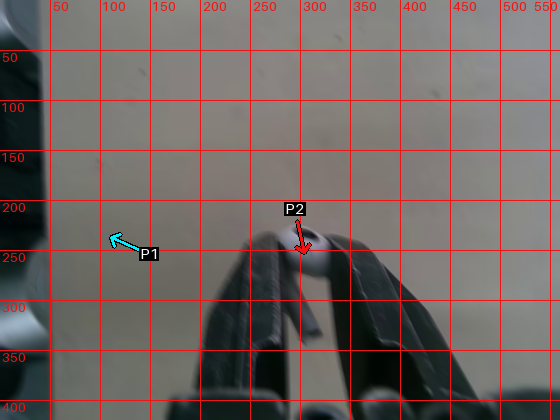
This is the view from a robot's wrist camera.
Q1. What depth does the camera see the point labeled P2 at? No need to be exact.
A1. about 9 centimeters

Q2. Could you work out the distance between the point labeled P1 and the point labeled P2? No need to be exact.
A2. about 7 centimeters

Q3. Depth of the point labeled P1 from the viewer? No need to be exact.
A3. about 12 centimeters

